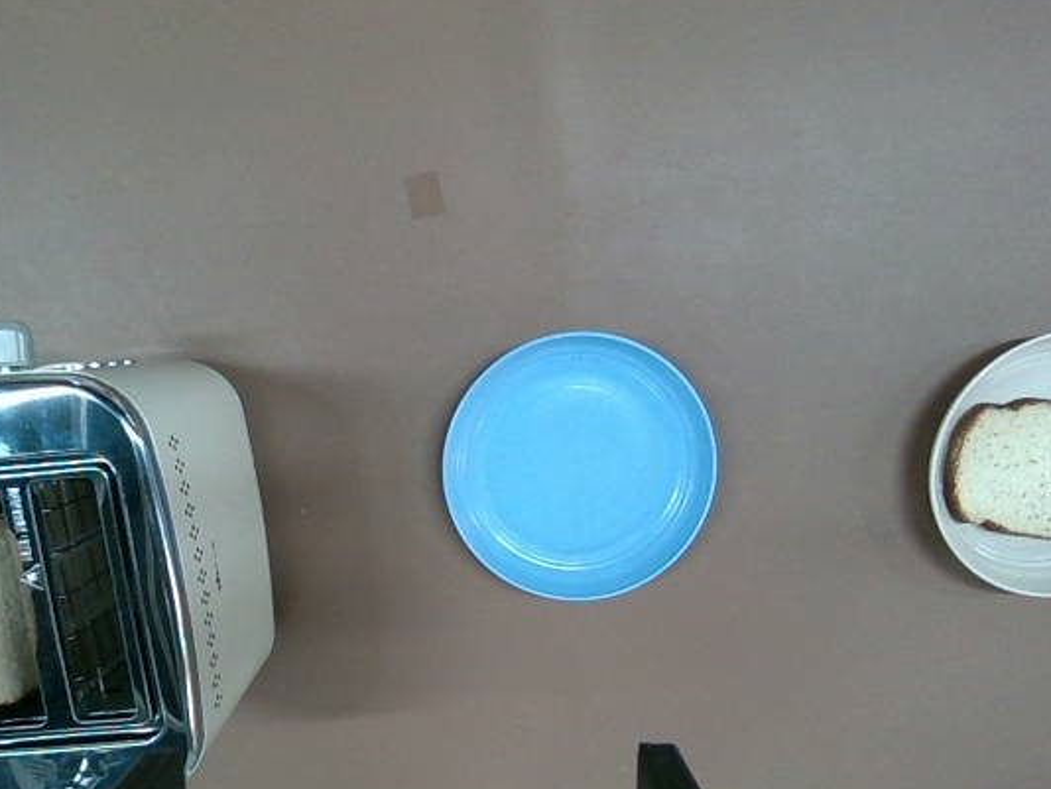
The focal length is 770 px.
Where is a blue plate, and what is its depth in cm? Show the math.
Pixel: (579, 463)
Edges: (443, 466), (715, 466)
Size in the image = 715 − 443 = 272 px
Real size ≈ 19.9 cm
Distance from the camera = focal length × real size / size in the image = 770 × 19.9 / 272 = 56.3 cm
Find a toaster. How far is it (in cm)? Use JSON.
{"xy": [115, 463], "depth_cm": 39.6}
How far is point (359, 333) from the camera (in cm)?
56.2
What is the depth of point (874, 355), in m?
0.558
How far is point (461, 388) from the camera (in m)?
0.568
